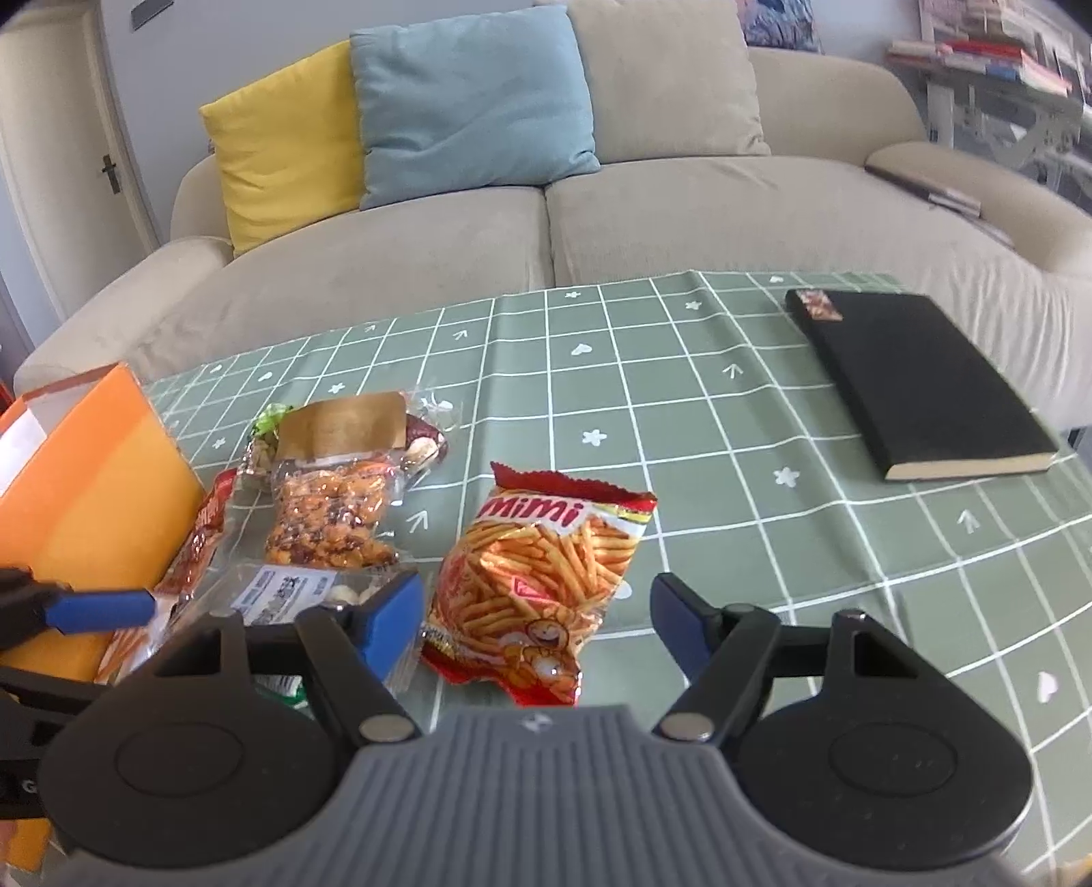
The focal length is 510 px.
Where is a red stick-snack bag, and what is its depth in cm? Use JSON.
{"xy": [529, 583], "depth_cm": 16.1}
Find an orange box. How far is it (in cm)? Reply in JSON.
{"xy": [100, 497], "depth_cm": 20.5}
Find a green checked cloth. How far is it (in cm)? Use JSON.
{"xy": [680, 386], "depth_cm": 30.4}
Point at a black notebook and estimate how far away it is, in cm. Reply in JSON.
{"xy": [934, 411], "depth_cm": 23.2}
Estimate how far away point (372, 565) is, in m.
0.215
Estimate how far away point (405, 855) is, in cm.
3.5
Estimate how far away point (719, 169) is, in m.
0.664
